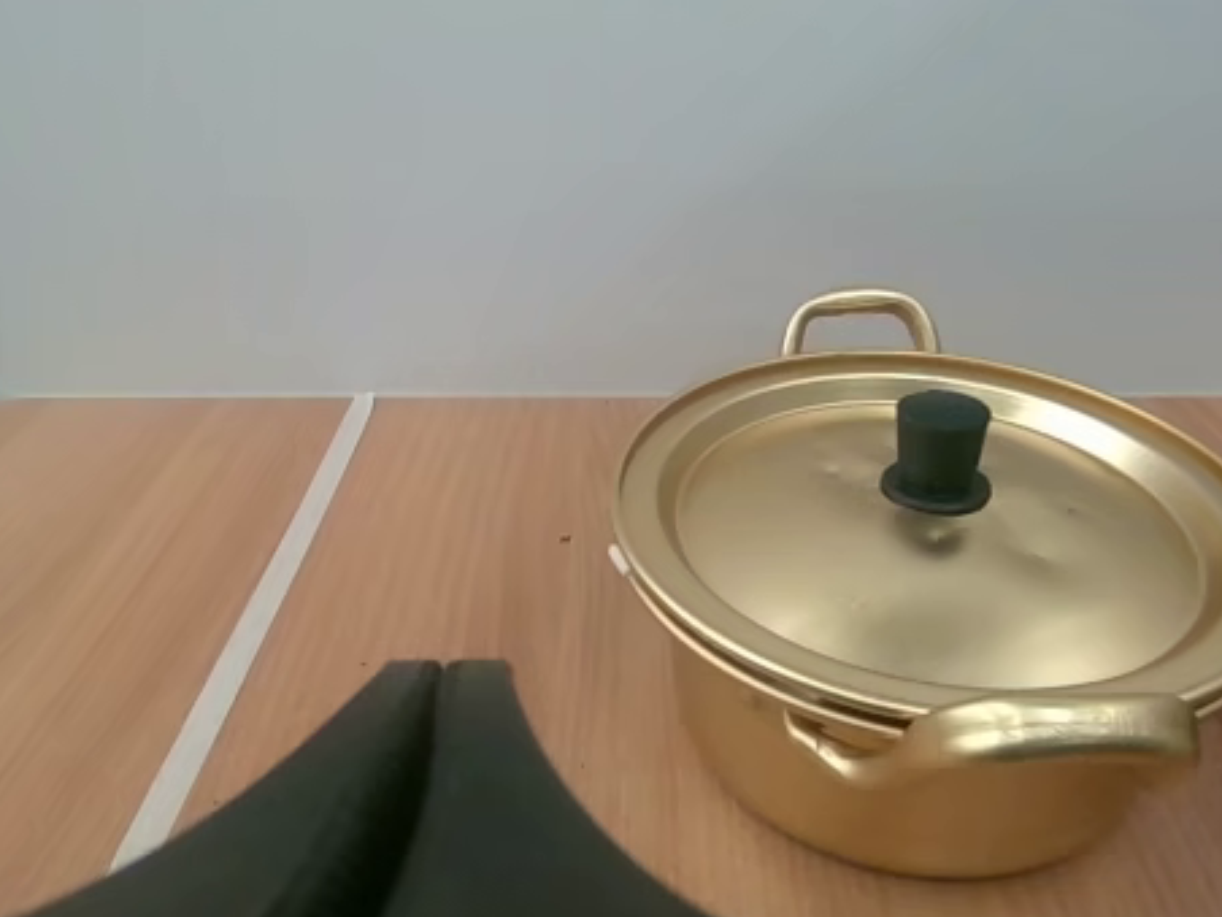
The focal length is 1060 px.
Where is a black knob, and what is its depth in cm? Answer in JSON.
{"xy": [942, 426], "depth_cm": 26.2}
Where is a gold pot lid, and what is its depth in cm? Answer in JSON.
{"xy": [793, 520], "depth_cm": 27.6}
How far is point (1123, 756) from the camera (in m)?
0.198
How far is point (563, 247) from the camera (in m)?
0.464
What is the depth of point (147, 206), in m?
0.468
